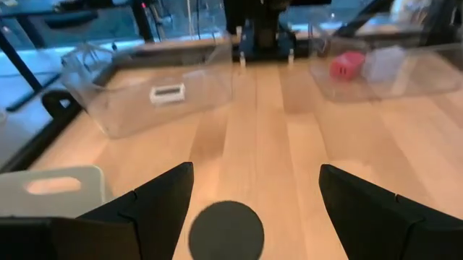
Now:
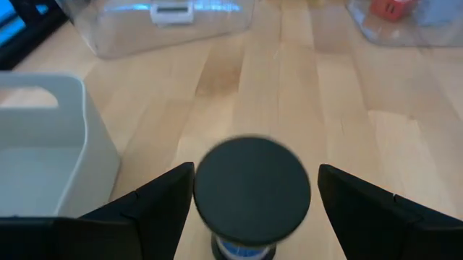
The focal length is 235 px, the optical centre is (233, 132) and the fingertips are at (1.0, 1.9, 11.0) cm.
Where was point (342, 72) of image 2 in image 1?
[308, 129]
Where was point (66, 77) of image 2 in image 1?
[89, 167]
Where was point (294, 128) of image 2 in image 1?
[270, 182]
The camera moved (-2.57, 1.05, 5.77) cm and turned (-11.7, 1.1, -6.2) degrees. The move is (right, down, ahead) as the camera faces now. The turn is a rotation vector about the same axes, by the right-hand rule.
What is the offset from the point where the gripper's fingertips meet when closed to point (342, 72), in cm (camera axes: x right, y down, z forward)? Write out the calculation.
Match in image 1: (308, 129)
Lens distortion: small
Without the rotation = (308, 129) rotated by (11.7, -1.1, 6.2) degrees = (307, 89)
Disparity in x = 307 - 342 = -35 px
Pixels from centre = 307 - 233 = 74 px
Depth = (focal length * move right - pixels from centre * move ahead) / disparity = (235 * (-2.57) - 74 * 5.77) / (-35) = (-603.95 - 426.98) / (-35) = -1030.93 / (-35) = 29.5 cm
Right of the camera = (x - centre x) * depth / focal length = (342 - 233) * 29.5 / 235 = 13.7 cm
Down from the camera = (y - centre y) * depth / focal length = (72 - 132) * 29.5 / 235 = -7.5 cm
From the fingertips = (right, down, depth) - fingertips = (13.7, -7.5, 29.5) - (1.0, 1.9, 11.0) = (12.7, -9.4, 18.5) cm
Is that point where the fingertips would close? no
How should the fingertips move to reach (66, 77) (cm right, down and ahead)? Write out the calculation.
Match in image 1: (89, 167)
Lens distortion: small
Without the rotation = (89, 167) rotated by (11.7, -1.1, 6.2) degrees = (83, 103)
Disparity in y = 103 - 77 = 26 px
Pixels from centre = 103 - 132 = -29 px
Depth = (focal length * move down - pixels from centre * move ahead) / disparity = (235 * 1.05 - (-29) * 5.77) / 26 = (246.75 - (-167.33)) / 26 = 414.08 / 26 = 15.9 cm
Right of the camera = (x - centre x) * depth / focal length = (66 - 233) * 15.9 / 235 = -11.3 cm
Down from the camera = (y - centre y) * depth / focal length = (77 - 132) * 15.9 / 235 = -3.7 cm
From the fingertips = (right, down, depth) - fingertips = (-11.3, -3.7, 15.9) - (1.0, 1.9, 11.0) = (-12.3, -5.6, 4.9) cm
Is that point where the fingertips would close? no
